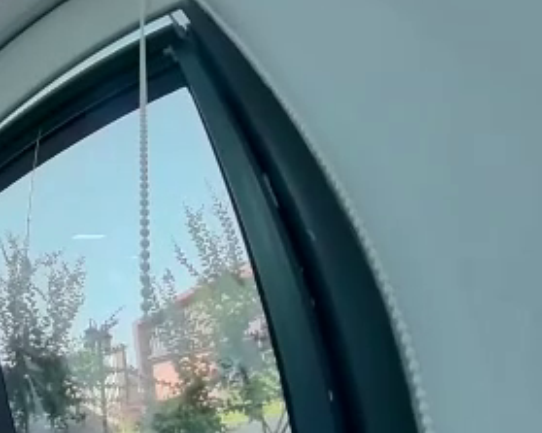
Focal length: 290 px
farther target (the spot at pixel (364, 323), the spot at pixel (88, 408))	spot at pixel (88, 408)
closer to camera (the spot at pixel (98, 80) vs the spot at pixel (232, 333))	spot at pixel (232, 333)
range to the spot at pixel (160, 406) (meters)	0.40
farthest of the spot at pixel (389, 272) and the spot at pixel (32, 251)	spot at pixel (32, 251)
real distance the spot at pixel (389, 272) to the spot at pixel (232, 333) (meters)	0.31
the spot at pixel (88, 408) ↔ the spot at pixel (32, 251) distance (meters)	0.38
